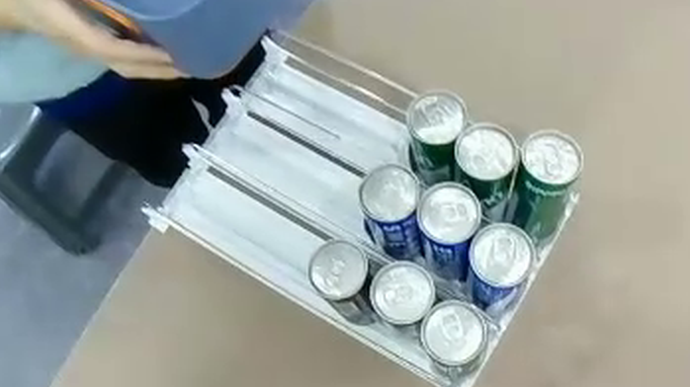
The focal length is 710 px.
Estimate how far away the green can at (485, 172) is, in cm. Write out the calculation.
Physical size ≈ 4.7 cm
Endpoints: (457, 172), (515, 172)
Size in the image = 515 - 457 = 58 px
Distance from the camera = focal length × physical size / size in the image = 710 × 4.7 / 58 = 57.5 cm
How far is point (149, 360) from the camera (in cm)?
71.3
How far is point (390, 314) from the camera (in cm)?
56.8
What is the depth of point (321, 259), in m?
0.59
